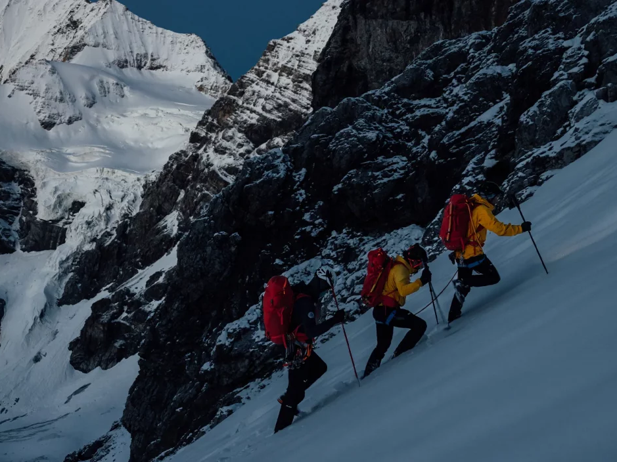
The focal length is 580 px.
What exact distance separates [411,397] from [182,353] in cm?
3166

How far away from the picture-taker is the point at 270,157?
3342 centimetres

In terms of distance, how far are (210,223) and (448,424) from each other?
30.4 metres

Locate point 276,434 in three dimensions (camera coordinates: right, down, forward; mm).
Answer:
(-452, 2942, 8389)

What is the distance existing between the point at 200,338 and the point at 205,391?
179 inches

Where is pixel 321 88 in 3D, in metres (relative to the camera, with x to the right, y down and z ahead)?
(1.11, -11.85, 48.28)

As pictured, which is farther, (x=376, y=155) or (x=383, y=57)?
(x=383, y=57)

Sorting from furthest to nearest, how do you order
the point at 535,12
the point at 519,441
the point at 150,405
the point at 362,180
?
the point at 150,405
the point at 362,180
the point at 535,12
the point at 519,441

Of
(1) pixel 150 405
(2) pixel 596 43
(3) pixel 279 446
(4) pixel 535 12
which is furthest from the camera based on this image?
(1) pixel 150 405

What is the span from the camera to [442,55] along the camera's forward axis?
32.0 m

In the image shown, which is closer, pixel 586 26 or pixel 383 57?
pixel 586 26

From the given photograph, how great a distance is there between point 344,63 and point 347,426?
4419cm

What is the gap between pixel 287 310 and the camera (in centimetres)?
806

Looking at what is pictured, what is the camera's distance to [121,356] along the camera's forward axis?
260 feet

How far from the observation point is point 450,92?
100ft

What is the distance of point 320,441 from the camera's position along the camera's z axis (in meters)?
5.74

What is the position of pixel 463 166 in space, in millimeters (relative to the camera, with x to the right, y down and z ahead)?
(7255, -3029, 26819)

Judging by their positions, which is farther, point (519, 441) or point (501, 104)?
point (501, 104)

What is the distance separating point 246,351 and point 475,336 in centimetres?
2364

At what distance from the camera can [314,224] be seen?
31331 mm

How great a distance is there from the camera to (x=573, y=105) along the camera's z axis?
19263 mm

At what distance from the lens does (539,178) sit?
58.9 feet

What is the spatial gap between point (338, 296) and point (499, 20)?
2232 centimetres
